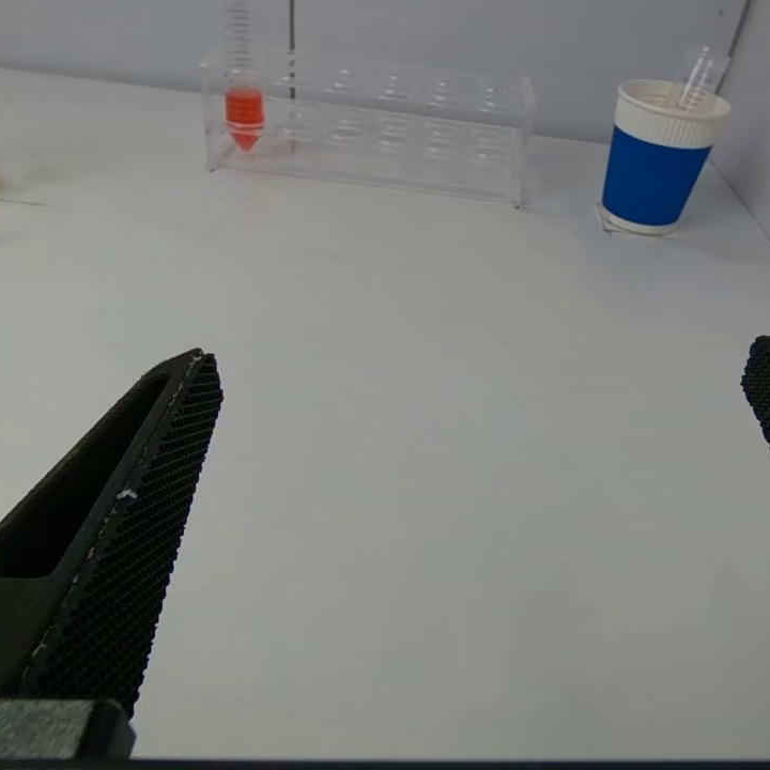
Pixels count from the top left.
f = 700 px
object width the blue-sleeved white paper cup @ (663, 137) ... 0.063 metres
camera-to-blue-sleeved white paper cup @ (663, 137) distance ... 0.456 metres
